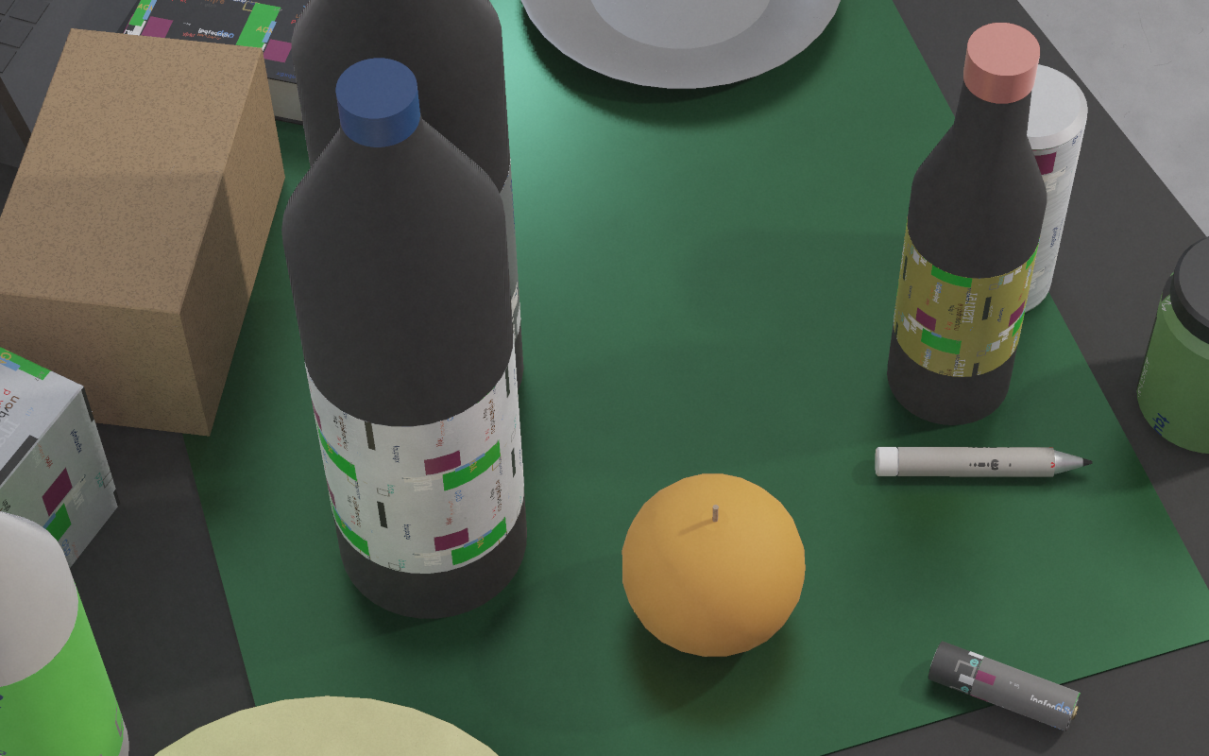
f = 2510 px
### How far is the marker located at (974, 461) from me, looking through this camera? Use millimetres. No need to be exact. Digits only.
1182

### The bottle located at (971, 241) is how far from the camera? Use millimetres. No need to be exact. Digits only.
1097

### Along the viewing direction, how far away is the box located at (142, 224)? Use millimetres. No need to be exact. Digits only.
1161

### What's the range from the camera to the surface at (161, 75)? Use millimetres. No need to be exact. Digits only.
1215

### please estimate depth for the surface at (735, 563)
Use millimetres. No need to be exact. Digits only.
1083

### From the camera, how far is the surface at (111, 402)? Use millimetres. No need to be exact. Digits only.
1199

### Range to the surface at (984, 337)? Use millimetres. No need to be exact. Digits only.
1154

